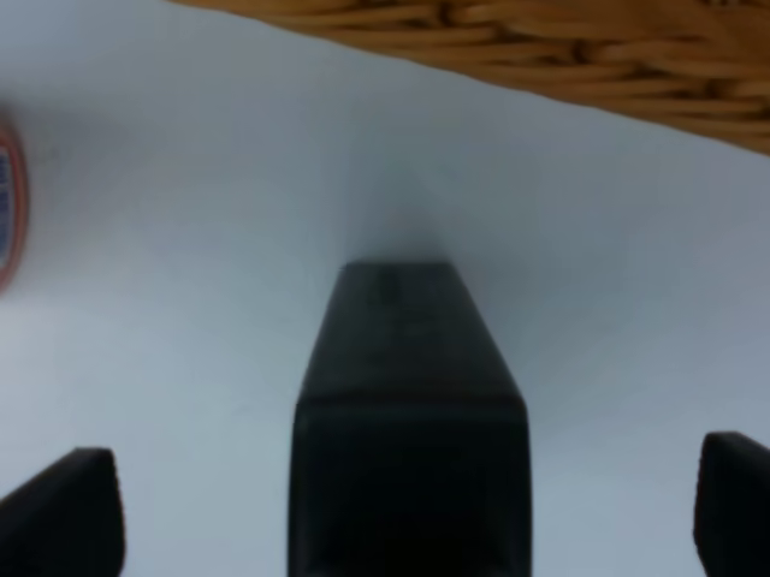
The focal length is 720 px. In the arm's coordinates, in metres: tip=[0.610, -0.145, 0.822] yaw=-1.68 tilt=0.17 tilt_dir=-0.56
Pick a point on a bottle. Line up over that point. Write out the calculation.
Bottle: at (403, 397)
Going straight down, the gripper lands at: (413, 480)
Offset right in the image ≈ -0.003 m
Offset up in the image ≈ 0.021 m
Image right, in the arm's axes = (cos(yaw), sin(yaw)) = (cos(-1.68), sin(-1.68)) = (-0.109, -0.994)
Image up, in the arm's axes = (-sin(yaw), cos(yaw)) = (0.994, -0.109)
Move = offset right * image right + offset up * image up = -0.003 * (-0.109, -0.994) + 0.021 * (0.994, -0.109) = (0.021, 0.001) m
Target = tip + move = (0.610, -0.145) + (0.021, 0.001) = (0.631, -0.144) m
Distance to move = sqrt(0.021^2 + 0.001^2) = 0.021 m
Lined up before moving (within 0.02 m)? 0.021 >= 0.02, so no
